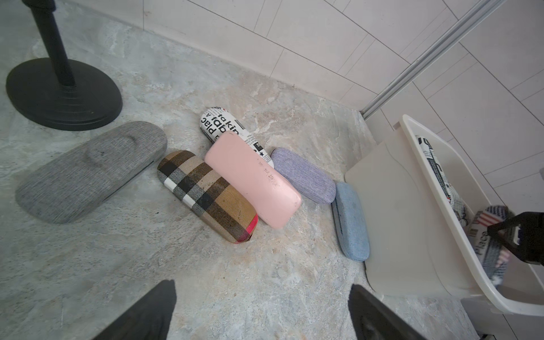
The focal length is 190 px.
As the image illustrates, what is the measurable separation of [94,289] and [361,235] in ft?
1.323

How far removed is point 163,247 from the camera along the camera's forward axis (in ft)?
0.777

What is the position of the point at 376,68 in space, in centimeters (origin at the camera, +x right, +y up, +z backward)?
(37.0, 33.9, -62.4)

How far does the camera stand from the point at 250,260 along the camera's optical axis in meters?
0.280

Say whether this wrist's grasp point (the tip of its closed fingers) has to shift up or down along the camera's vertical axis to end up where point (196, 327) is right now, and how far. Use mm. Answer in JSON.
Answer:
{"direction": "down", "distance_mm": 109}

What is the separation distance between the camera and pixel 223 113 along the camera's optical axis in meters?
0.342

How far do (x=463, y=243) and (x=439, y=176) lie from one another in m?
0.133

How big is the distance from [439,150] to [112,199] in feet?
2.136

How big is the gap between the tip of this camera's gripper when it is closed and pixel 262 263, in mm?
204

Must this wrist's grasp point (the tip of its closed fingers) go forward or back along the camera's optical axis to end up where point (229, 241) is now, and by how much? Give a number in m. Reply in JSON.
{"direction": "forward", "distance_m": 0.169}

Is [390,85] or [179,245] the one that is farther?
[390,85]

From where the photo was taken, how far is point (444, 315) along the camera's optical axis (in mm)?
429

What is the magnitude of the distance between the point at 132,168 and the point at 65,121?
0.107 meters

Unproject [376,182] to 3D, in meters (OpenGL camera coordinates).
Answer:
(0.238, -0.009, -0.400)

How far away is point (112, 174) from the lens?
0.218 m

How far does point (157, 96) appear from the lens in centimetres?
33.4

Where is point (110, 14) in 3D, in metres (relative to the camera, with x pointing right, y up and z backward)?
(-0.302, 0.302, -0.372)

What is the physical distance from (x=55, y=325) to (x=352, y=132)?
0.718 metres

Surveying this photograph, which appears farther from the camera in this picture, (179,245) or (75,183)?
(179,245)

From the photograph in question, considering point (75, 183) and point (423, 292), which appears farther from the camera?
point (423, 292)

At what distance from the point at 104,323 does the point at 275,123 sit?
418 mm

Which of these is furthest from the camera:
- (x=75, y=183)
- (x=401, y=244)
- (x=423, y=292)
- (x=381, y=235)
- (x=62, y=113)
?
(x=381, y=235)

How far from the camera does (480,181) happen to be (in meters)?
0.510

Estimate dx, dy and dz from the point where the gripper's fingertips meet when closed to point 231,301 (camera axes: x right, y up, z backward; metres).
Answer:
(-0.042, -0.098, -0.150)

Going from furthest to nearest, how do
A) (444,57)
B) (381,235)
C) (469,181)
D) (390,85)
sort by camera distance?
1. (390,85)
2. (444,57)
3. (469,181)
4. (381,235)

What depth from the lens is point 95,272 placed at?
7.81 inches

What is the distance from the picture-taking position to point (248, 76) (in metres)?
0.493
